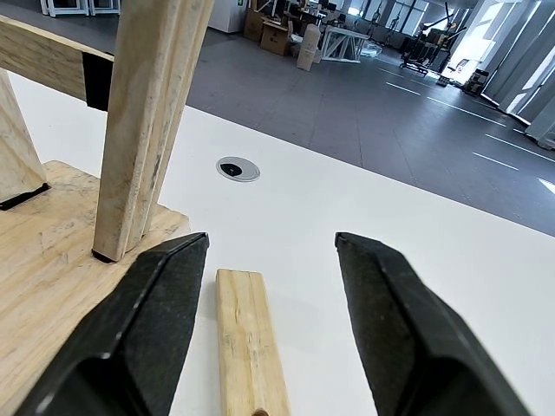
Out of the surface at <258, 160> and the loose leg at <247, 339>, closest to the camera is the loose leg at <247, 339>.
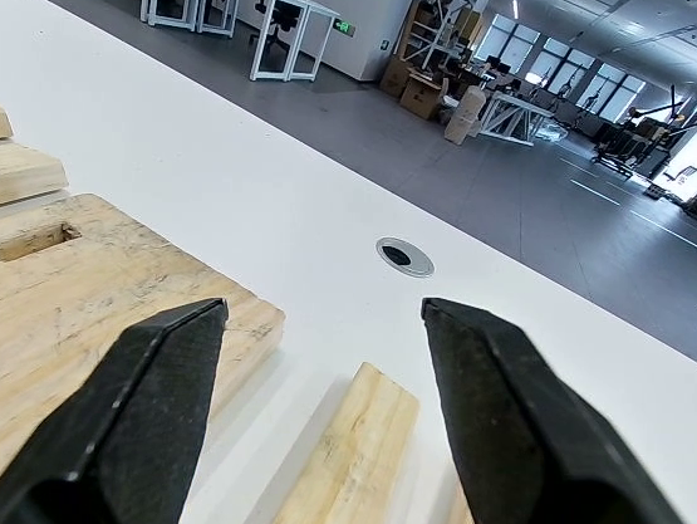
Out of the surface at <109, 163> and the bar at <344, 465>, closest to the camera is the bar at <344, 465>.
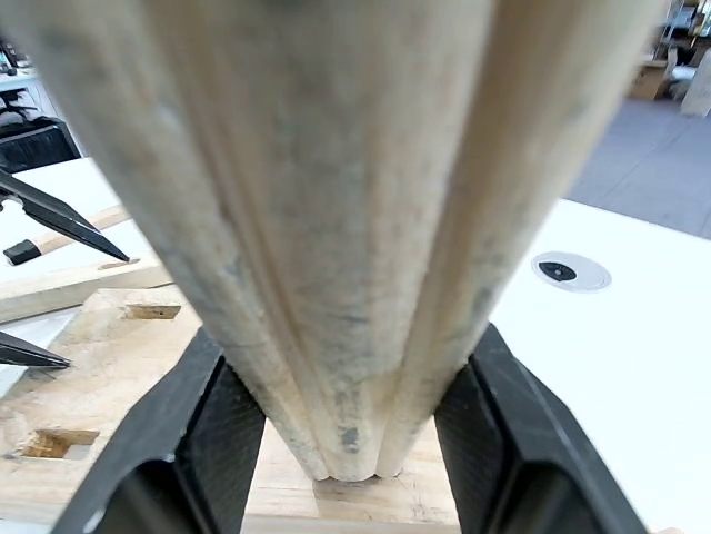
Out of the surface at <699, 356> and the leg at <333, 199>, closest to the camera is the leg at <333, 199>.
